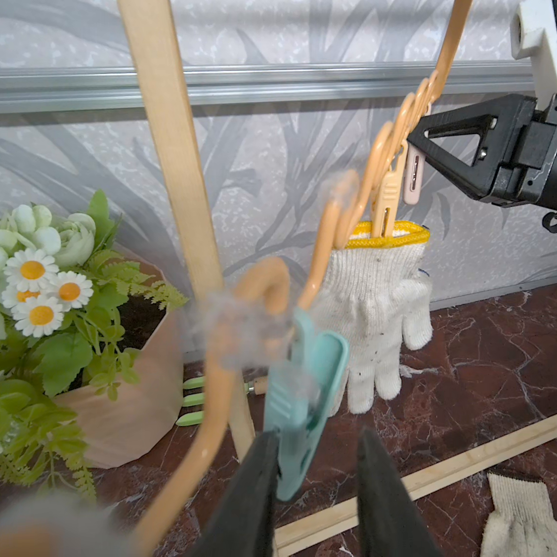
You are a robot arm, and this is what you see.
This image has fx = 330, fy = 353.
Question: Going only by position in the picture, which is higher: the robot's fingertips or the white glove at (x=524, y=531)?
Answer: the robot's fingertips

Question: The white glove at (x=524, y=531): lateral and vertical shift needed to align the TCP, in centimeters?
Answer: right: 23.5 centimeters, then down: 33.8 centimeters

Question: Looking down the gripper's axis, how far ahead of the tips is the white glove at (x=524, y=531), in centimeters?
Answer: about 14.3 centimeters

